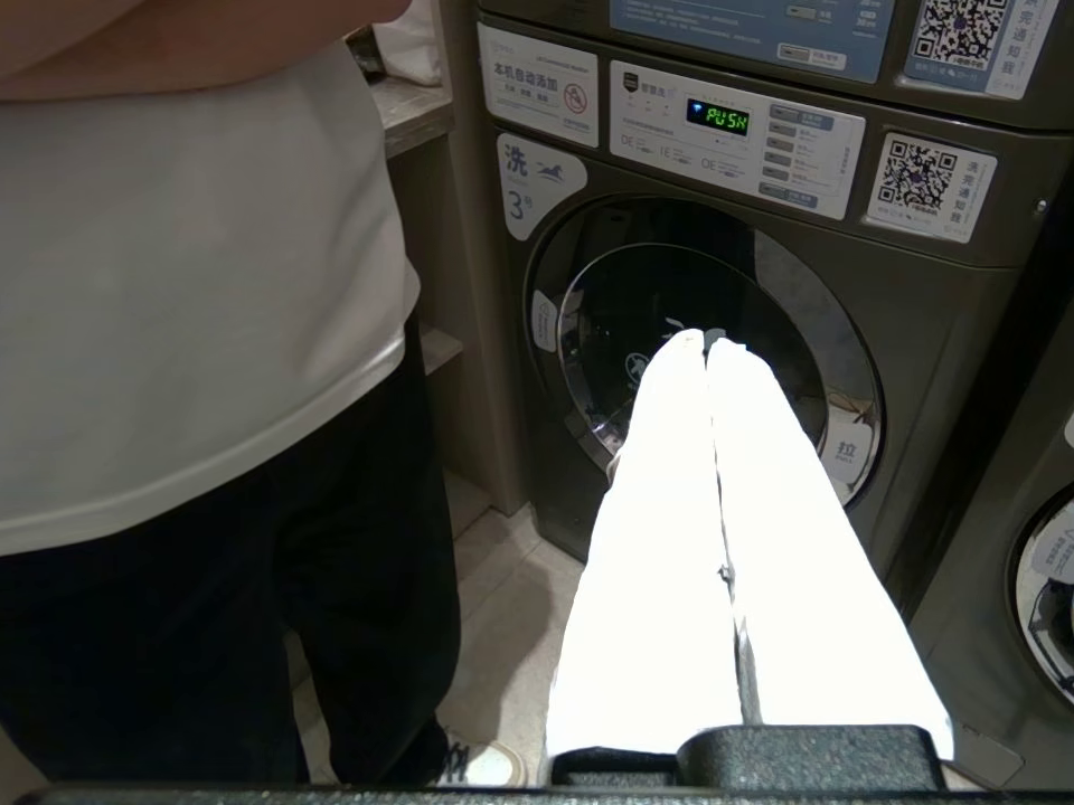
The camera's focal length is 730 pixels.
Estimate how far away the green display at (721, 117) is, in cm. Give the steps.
Actual span ~ 6.6 cm
Opposite edges: (688, 110), (747, 124)
Span in pixels = sqrt((747 - 688)**2 + (124 - 110)**2) = 61 px
Distance from the camera = focal length * actual span / span in pixels = 730 * 6.6 / 61 = 79.0 cm
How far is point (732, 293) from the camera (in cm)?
90.9
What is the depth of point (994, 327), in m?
0.78
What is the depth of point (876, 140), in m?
0.69
